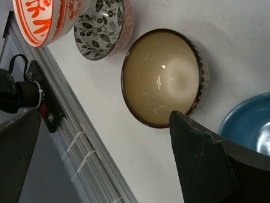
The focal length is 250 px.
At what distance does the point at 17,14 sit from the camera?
0.878 feet

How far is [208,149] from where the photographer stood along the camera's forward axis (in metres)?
0.095

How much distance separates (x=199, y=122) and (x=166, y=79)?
0.070 m

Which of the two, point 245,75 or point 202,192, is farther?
point 245,75

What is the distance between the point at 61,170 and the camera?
21.32 inches

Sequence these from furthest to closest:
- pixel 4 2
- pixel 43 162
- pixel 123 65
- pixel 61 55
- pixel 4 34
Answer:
pixel 4 34 > pixel 4 2 > pixel 43 162 > pixel 61 55 > pixel 123 65

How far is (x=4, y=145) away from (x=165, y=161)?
275 mm

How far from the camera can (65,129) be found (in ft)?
1.731

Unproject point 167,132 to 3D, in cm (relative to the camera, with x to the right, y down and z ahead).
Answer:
(4.4, 4.3, 34.5)

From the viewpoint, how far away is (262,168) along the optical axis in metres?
0.067

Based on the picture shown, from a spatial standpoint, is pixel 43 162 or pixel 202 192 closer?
pixel 202 192

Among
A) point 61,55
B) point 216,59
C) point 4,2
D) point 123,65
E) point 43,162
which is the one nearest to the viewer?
point 216,59

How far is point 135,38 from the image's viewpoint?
379 mm

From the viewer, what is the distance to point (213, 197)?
9.2 centimetres

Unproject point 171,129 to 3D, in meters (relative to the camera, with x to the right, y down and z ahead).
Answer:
(0.022, 0.017, 0.154)

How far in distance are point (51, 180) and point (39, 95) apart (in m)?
0.203

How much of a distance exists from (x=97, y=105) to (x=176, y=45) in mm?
213

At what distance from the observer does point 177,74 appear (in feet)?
1.054

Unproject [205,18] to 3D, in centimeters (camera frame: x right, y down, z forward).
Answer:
(8.6, -10.1, 30.0)

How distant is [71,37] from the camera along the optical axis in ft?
1.632

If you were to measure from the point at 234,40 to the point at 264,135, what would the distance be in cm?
10.6

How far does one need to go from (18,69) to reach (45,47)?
0.577ft

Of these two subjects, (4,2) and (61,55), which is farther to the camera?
(4,2)
